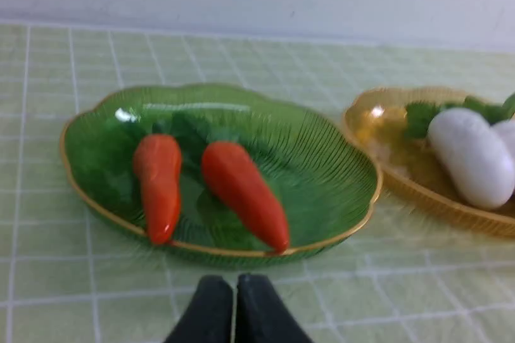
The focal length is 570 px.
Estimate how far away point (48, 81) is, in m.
0.591
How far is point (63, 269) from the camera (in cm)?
36.7
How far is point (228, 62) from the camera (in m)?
0.722
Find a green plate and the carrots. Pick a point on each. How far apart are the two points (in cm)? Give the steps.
Green plate: pixel (324, 175), depth ≈ 49.2 cm
Carrots: pixel (158, 187), depth ≈ 37.3 cm
Difference in the image plane ≈ 12.9 cm
Depth difference = 49.2 - 37.3 = 11.9 cm
Straight-line distance = sqrt(difference in the image plane^2 + depth difference^2) = sqrt(12.9^2 + 11.9^2) = 17.6 cm
